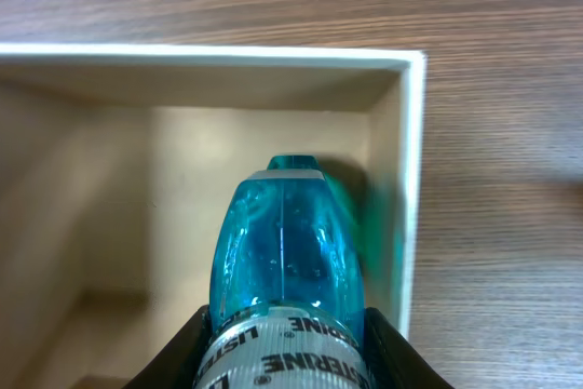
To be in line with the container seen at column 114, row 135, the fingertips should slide 0.117 metres left.
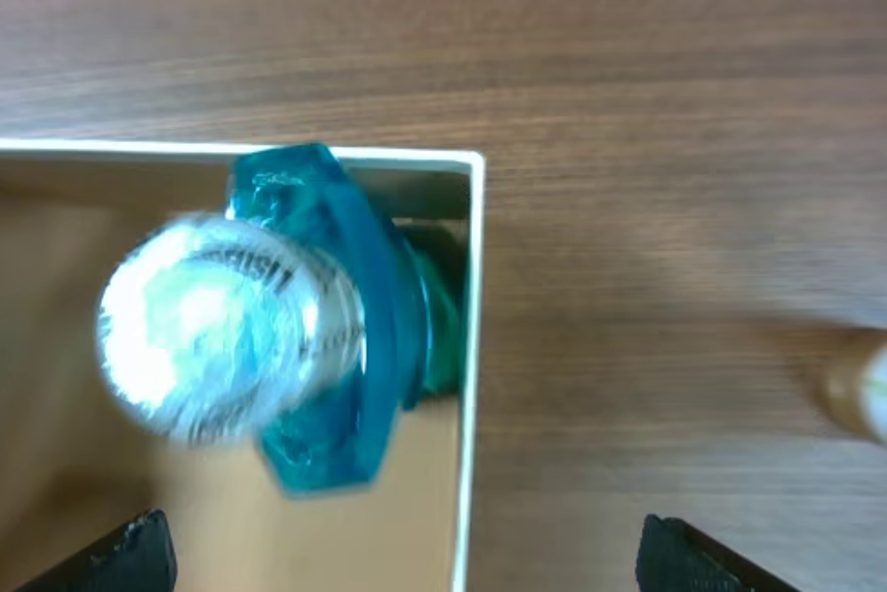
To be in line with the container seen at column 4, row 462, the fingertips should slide 0.169 metres left.
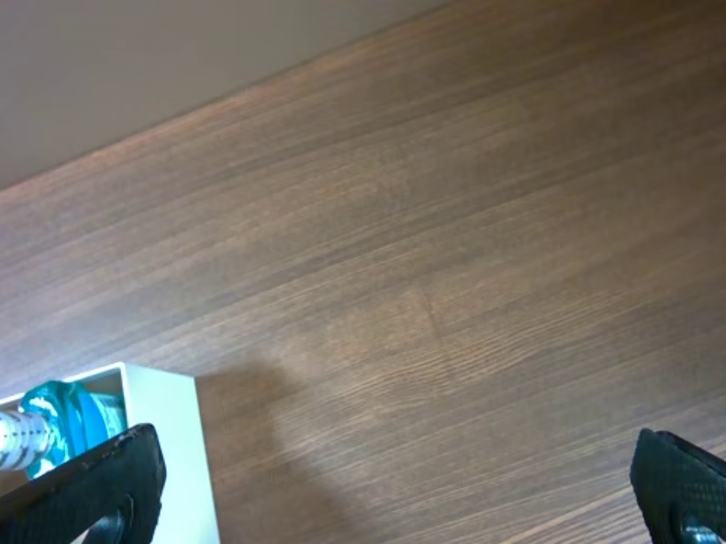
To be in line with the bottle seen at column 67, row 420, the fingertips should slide 0.220 metres left.
